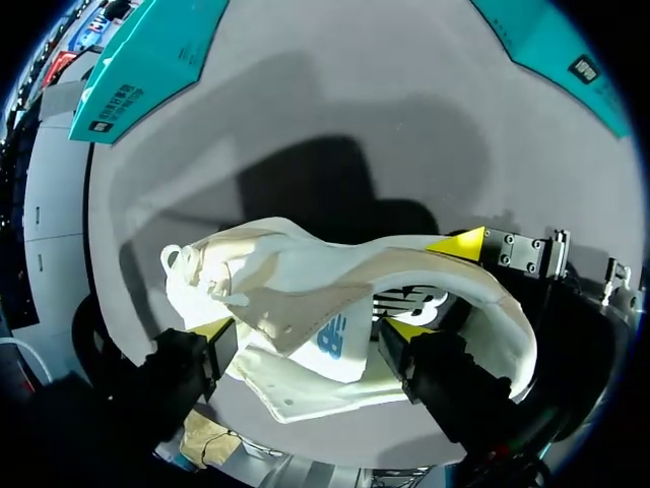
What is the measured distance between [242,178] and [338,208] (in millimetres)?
101

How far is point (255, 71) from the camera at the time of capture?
180 millimetres

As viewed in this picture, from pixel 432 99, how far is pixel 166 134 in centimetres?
33.9

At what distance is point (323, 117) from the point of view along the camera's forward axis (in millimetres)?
168

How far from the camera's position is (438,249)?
0.382 feet

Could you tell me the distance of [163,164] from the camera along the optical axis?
0.771 feet

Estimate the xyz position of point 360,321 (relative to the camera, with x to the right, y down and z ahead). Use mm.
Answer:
(19, 35, 91)

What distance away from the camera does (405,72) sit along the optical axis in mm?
140

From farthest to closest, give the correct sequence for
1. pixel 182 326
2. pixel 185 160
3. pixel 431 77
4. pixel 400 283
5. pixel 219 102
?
pixel 182 326
pixel 185 160
pixel 219 102
pixel 431 77
pixel 400 283

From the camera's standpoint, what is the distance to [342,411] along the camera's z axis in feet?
0.274

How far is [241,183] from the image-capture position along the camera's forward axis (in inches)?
7.83

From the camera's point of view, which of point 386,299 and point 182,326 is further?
point 182,326

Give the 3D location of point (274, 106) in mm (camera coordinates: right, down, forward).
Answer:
(-42, -135, 179)

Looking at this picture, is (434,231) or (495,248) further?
(434,231)

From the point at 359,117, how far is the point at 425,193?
8.5 centimetres

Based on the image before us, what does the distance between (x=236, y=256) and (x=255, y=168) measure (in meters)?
0.097

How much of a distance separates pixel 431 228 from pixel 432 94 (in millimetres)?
122

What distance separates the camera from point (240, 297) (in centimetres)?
10.7

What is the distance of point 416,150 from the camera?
0.493 feet

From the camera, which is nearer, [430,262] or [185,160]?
[430,262]

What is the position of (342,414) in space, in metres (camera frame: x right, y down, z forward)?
(0.031, 0.207, 0.199)

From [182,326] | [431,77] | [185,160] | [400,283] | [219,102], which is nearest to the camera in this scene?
[400,283]

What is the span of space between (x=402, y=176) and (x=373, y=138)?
0.040 m
